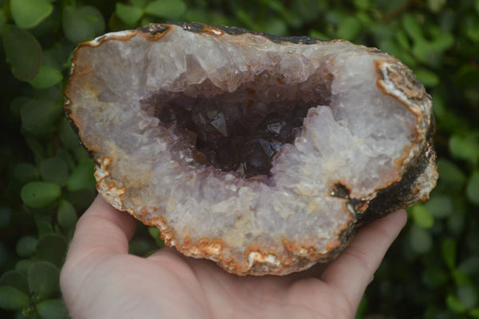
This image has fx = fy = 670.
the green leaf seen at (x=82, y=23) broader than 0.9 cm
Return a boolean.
true
